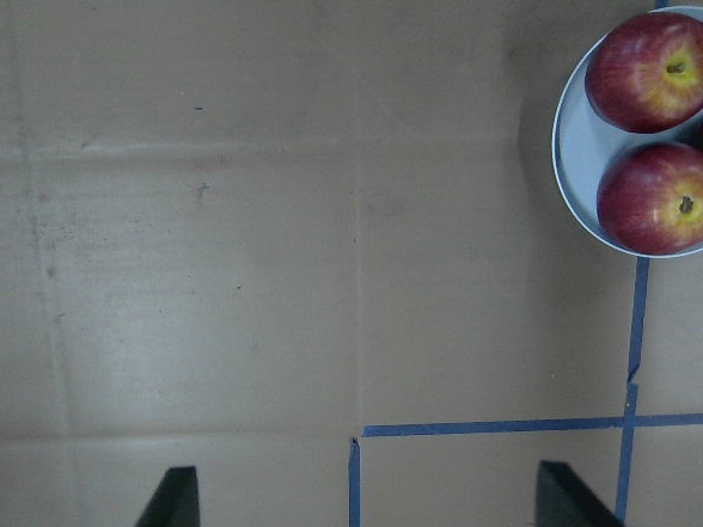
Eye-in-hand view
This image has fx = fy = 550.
the plate near x=566, y=145 distance along gripper axis - 27.7 cm.
the plate near x=566, y=145 side relative to gripper (left/right) - Right.
Image up/down needed from the gripper axis for the plate near x=566, y=145 - Up.
